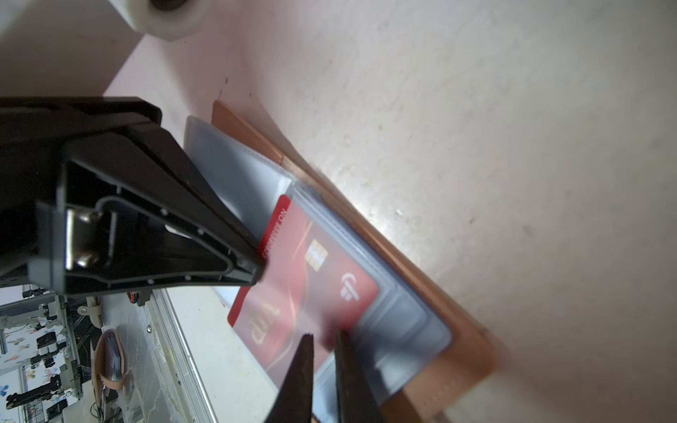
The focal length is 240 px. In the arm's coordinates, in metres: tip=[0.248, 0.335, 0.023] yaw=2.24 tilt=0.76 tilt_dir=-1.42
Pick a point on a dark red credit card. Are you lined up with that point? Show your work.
Dark red credit card: pixel (311, 286)
Where the gripper would land, going straight down: (329, 341)
Error right in the picture ≈ -0.009 m
Error up in the picture ≈ 0.020 m
Picture right, in the arm's axes = (cos(yaw), sin(yaw)) = (cos(2.24), sin(2.24)) = (-0.620, 0.784)
Picture up, in the arm's axes = (-sin(yaw), cos(yaw)) = (-0.784, -0.620)
Move = error right × picture right + error up × picture up = -0.009 × (-0.620, 0.784) + 0.020 × (-0.784, -0.620) = (-0.010, -0.019) m
Target = tip + move = (0.248, 0.335) + (-0.010, -0.019) = (0.238, 0.316) m
Length of the move = √((-0.010)² + (-0.019)²) = 0.021 m
Lined up (within 0.02 m)? 0.021 ≥ 0.02, so no
